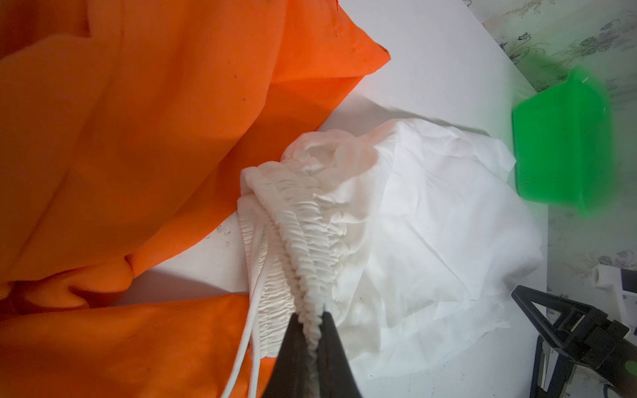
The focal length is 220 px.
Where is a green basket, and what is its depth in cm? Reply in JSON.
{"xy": [565, 144], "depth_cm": 40.4}
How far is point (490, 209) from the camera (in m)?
0.360
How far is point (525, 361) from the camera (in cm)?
49.3
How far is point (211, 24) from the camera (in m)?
0.116
